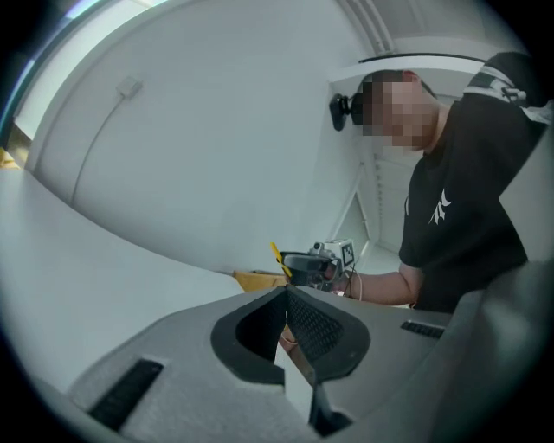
What's the camera's distance to the surface at (394,240)?
=> Roughly 3560 millimeters from the viewpoint.
What's the camera's distance to the surface at (241,112)?
=> Roughly 526 millimeters from the viewpoint.
What's the camera's distance to the surface at (233,223)?
=> Roughly 696 millimeters from the viewpoint.
What's the camera's distance to the surface at (360,170)?
=> Roughly 1598 millimeters from the viewpoint.
What's the camera's distance to the surface at (304,182)?
=> Roughly 963 millimeters from the viewpoint.
What's the camera's distance to the surface at (337,196)?
=> Roughly 1388 millimeters from the viewpoint.
Given 800 millimeters, is the surface at (228,170) nearer the camera than that? Return a boolean.
=> true
How far are the surface at (304,182) and the surface at (394,240) from each other?
=> They're about 4633 millimeters apart.
